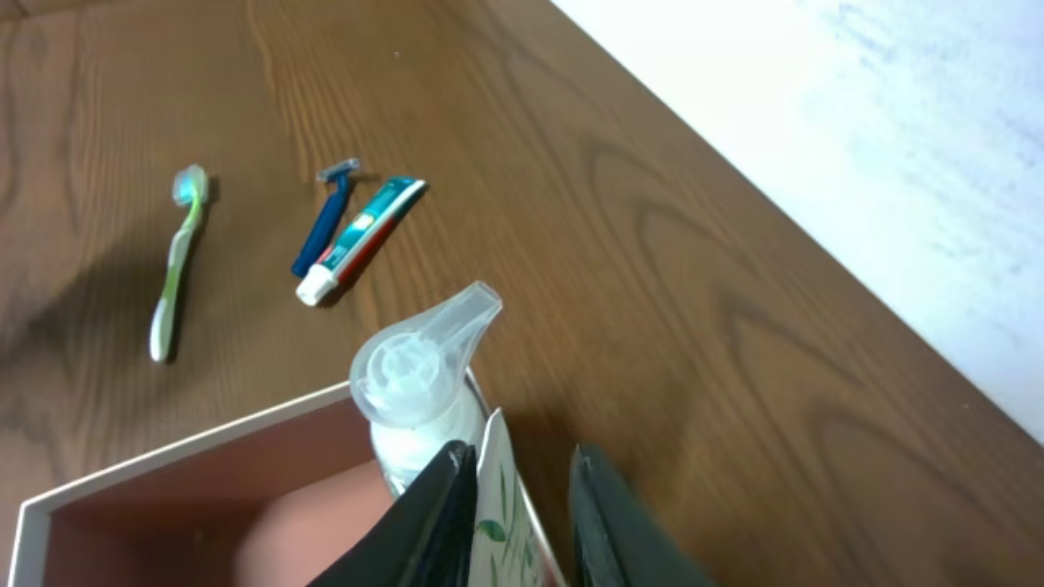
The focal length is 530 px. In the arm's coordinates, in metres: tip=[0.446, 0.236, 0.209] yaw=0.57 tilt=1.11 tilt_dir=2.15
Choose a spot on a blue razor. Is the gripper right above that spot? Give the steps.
Blue razor: at (335, 173)
Where the gripper would land: below the picture
Gap right in the picture ≈ -0.165 m
Gap up in the picture ≈ 0.332 m
Picture right, in the arm's axes = (cos(yaw), sin(yaw)) = (cos(0.57), sin(0.57)) = (0.842, 0.540)
Picture up, in the arm's axes = (-sin(yaw), cos(yaw)) = (-0.540, 0.842)
Move = gap right · picture right + gap up · picture up = -0.165 · (0.842, 0.540) + 0.332 · (-0.540, 0.842) = (-0.318, 0.190) m
New position = tip + move = (0.446, 0.236) + (-0.318, 0.190) = (0.128, 0.426) m
Length of the move = √((-0.318)² + 0.190²) = 0.370 m
Lined up (within 0.02 m)? 0.370 ≥ 0.02, so no
